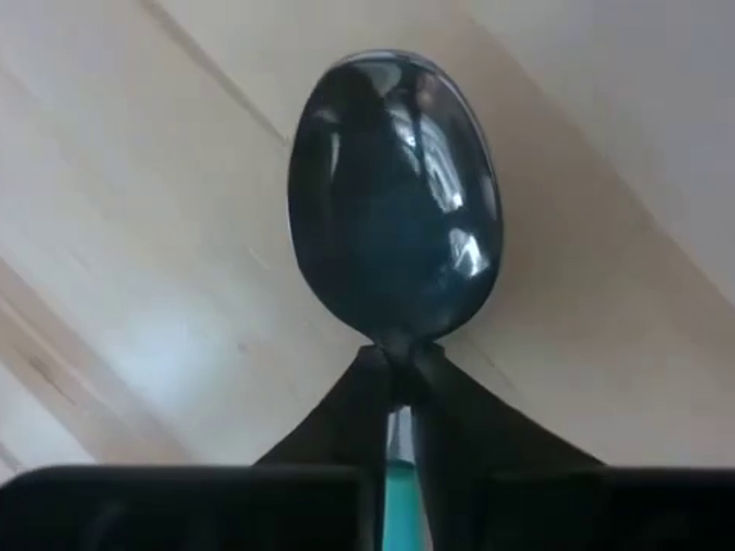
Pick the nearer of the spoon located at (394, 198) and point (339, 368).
the spoon located at (394, 198)
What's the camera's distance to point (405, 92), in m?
0.088 m
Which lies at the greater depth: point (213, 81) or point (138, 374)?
point (138, 374)
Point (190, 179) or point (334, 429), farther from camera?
point (190, 179)
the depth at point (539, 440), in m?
0.066 m
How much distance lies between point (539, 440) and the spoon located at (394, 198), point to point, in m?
0.049 m
